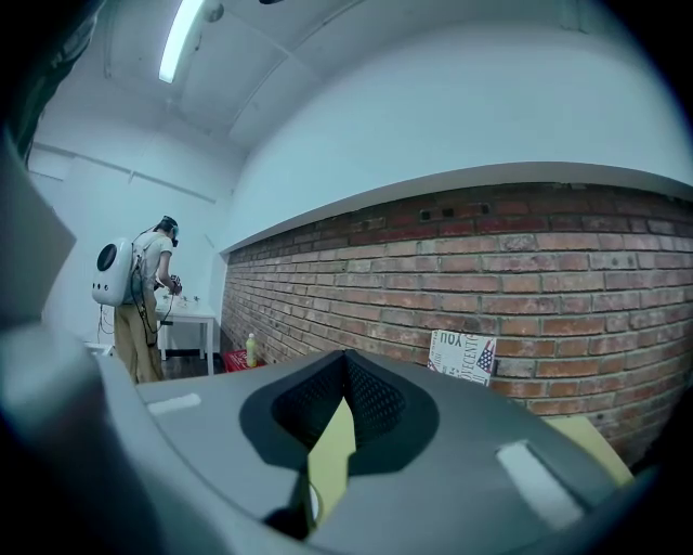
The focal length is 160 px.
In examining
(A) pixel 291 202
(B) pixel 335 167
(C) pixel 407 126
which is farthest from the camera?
(A) pixel 291 202

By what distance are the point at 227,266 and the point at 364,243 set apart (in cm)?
201.0

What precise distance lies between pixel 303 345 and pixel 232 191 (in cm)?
242.6

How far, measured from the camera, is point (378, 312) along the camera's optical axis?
0.56 metres

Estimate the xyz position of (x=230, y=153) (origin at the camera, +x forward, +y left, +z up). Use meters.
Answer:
(1.848, 1.761, 1.822)

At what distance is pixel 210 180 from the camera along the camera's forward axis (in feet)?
5.60

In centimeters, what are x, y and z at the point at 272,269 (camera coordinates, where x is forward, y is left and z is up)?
(106.2, 50.2, 2.6)

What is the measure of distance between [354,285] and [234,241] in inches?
52.74

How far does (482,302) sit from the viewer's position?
371 mm

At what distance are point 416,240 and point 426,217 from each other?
0.09 meters

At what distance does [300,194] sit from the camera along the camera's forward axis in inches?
29.61

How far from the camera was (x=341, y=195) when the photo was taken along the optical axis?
0.57 m

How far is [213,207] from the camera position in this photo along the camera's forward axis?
178.5 centimetres

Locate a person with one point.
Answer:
(146, 298)

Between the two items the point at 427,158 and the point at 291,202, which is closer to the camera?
the point at 427,158

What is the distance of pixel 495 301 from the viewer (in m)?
0.35

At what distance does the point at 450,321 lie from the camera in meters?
0.41

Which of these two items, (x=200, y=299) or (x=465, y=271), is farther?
(x=200, y=299)
